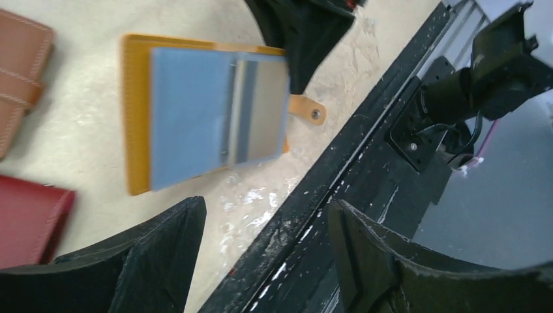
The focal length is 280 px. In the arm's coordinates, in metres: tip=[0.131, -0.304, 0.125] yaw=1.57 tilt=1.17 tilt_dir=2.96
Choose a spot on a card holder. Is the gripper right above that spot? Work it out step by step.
Card holder: at (25, 36)
Going straight down, the gripper lands at: (219, 219)
Gap right in the picture ≈ -0.154 m
Gap up in the picture ≈ 0.122 m
Picture right, in the arm's axes = (cos(yaw), sin(yaw)) = (cos(1.57), sin(1.57)) = (0.001, 1.000)
Picture up, in the arm's axes = (-sin(yaw), cos(yaw)) = (-1.000, 0.001)
Move = gap right × picture right + gap up × picture up = -0.154 × (0.001, 1.000) + 0.122 × (-1.000, 0.001) = (-0.122, -0.154) m
New position = tip + move = (0.131, -0.304) + (-0.122, -0.154) = (0.009, -0.458) m
Distance to move = √((-0.122)² + (-0.154)²) = 0.196 m
Lined up (within 0.02 m)? 0.196 ≥ 0.02, so no
